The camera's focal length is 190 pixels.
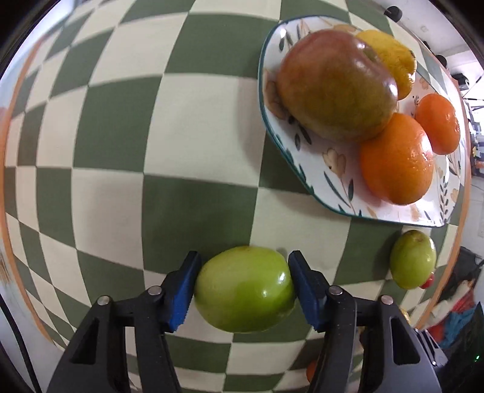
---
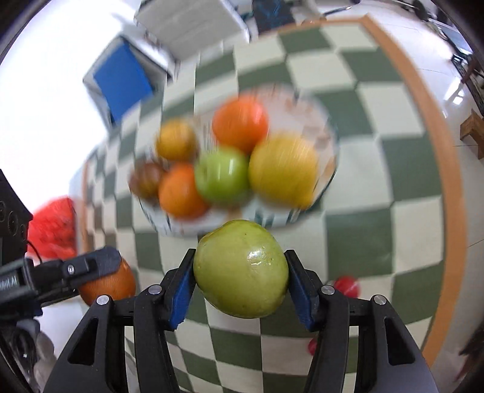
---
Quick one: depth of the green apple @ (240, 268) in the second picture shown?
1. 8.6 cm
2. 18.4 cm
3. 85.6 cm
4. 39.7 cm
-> 1. 8.6 cm
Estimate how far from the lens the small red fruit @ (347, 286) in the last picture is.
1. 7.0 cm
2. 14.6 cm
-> 2. 14.6 cm
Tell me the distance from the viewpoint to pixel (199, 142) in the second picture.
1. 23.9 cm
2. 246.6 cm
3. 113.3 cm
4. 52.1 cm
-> 1. 23.9 cm
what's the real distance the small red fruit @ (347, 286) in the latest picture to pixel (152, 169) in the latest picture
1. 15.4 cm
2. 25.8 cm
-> 2. 25.8 cm
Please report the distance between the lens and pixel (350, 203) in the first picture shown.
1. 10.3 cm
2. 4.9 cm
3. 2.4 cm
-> 1. 10.3 cm
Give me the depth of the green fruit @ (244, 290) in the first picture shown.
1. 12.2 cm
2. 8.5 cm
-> 2. 8.5 cm
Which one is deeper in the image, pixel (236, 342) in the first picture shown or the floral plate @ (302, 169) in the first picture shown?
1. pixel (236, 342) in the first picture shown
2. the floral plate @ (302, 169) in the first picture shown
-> 1. pixel (236, 342) in the first picture shown
